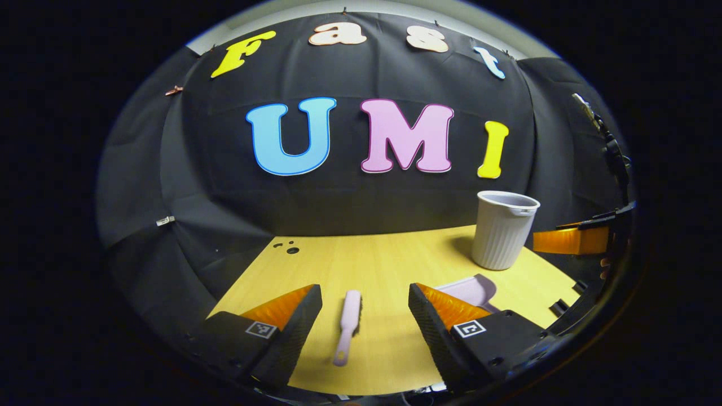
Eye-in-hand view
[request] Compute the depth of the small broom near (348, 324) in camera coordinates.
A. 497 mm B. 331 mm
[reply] B.
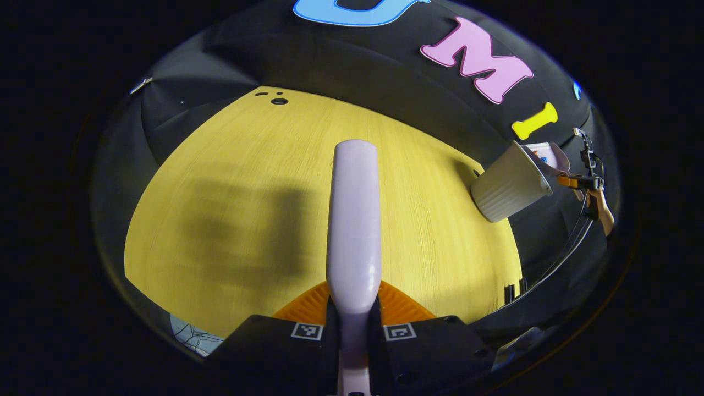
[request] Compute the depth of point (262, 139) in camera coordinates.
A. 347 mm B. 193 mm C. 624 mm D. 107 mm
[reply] A.
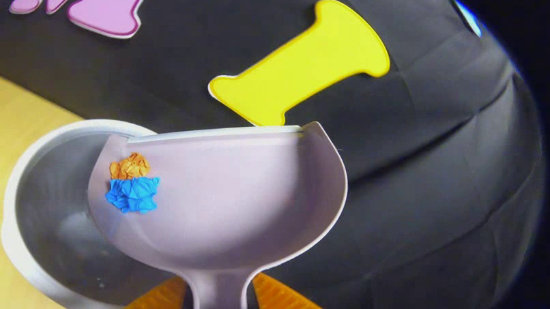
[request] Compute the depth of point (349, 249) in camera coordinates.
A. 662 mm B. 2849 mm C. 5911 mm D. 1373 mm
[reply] A.
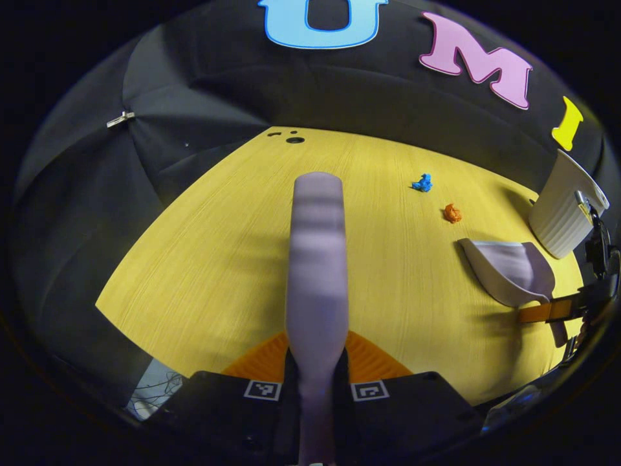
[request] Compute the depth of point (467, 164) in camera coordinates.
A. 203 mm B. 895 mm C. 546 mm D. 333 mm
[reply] C.
